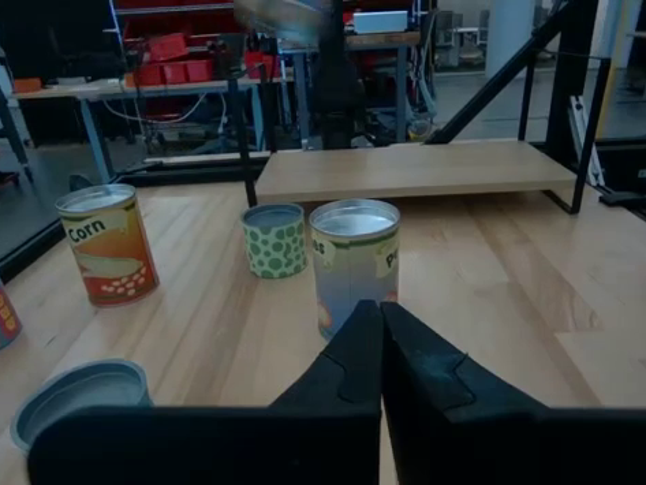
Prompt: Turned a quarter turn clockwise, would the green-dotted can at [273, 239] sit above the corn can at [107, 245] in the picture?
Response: no

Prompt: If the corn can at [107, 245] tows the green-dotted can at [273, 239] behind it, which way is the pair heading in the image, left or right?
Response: left

